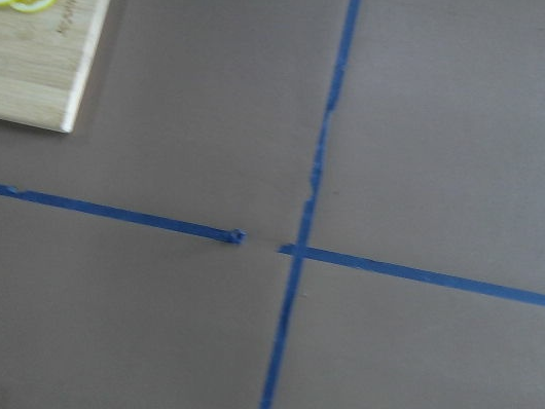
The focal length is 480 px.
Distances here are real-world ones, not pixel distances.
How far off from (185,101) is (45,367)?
0.878 ft

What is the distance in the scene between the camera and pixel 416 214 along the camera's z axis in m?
0.43

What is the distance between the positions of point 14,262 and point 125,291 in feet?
0.34

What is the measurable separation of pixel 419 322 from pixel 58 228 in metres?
0.33

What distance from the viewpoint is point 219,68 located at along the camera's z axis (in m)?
0.44

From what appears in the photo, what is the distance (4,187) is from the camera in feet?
1.40

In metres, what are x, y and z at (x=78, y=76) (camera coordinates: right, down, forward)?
(-0.178, -0.117, 0.428)

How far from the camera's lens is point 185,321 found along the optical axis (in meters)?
0.42

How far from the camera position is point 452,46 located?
43.7 centimetres

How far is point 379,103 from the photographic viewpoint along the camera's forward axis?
1.421ft

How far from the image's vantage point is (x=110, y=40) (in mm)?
439

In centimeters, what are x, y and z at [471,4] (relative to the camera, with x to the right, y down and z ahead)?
(18.4, -18.5, 44.1)

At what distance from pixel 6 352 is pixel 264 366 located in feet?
0.75

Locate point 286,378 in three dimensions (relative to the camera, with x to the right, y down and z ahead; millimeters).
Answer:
(12, 151, 415)

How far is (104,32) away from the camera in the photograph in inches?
17.31

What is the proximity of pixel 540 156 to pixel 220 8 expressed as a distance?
32.0cm

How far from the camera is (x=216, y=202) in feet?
1.40

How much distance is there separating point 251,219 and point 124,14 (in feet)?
0.75
